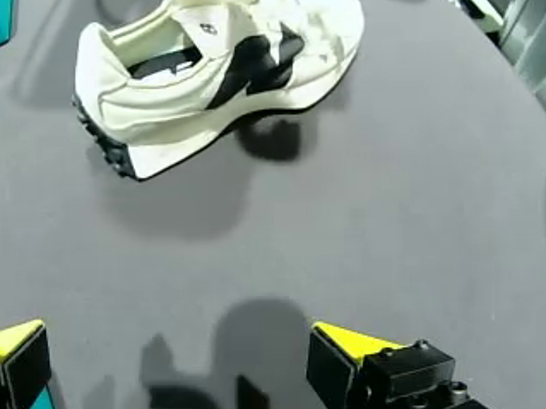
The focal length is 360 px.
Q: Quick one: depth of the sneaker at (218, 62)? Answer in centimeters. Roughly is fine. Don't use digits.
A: twenty-three centimetres
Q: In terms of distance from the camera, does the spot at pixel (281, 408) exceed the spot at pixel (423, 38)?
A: no
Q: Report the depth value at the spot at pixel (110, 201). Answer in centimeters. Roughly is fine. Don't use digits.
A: twenty-seven centimetres
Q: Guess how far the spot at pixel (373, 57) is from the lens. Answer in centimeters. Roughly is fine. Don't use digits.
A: thirty-seven centimetres
